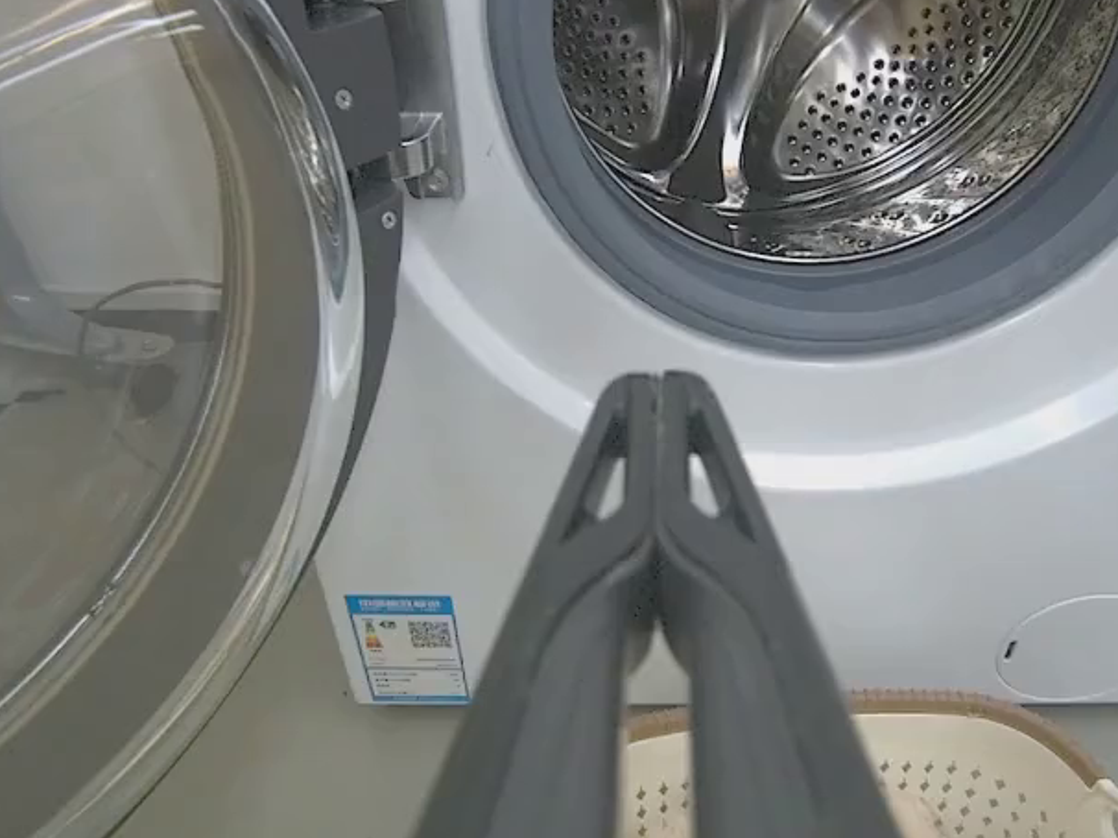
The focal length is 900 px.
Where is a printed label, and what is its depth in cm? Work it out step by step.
Pixel: (403, 624)
Edge pixels: (358, 650), (460, 650)
Span in pixels = 460 - 358 = 102 px
Real span ≈ 6.8 cm
Distance = focal length · real span / span in pixels = 900 · 6.8 / 102 = 60.0 cm
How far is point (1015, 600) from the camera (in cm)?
57.0
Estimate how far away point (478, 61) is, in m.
0.407
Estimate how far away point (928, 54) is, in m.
0.713
